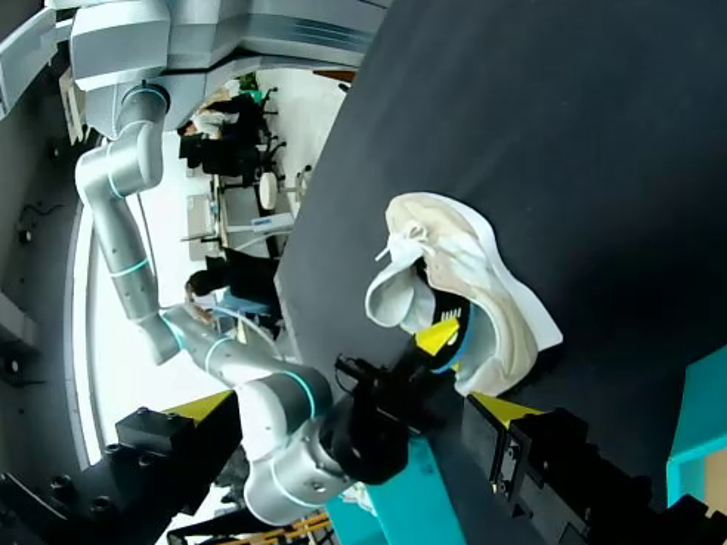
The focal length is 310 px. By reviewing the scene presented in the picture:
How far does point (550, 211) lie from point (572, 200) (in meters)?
0.029

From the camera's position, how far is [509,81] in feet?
0.917

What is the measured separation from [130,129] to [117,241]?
22.9 cm

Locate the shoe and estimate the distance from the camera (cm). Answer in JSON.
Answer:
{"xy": [480, 294], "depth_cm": 27.8}

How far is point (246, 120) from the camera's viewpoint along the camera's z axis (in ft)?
11.060

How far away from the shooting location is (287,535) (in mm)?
1826

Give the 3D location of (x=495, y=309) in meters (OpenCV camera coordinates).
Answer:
(0.121, 0.033, 0.268)

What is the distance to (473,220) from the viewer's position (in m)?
0.330

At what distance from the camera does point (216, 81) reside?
0.637 meters

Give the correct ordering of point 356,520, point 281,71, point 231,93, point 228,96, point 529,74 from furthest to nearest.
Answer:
point 231,93
point 228,96
point 281,71
point 356,520
point 529,74

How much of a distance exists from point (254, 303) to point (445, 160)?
2056mm

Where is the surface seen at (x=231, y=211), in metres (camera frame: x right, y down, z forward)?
(-1.604, -0.746, 3.521)

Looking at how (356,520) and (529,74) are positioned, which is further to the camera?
(356,520)

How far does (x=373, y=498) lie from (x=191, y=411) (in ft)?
1.479

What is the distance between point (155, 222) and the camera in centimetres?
328.1

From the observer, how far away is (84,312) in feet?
7.678

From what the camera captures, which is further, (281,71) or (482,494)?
(281,71)

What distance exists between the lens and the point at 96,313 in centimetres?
246.2
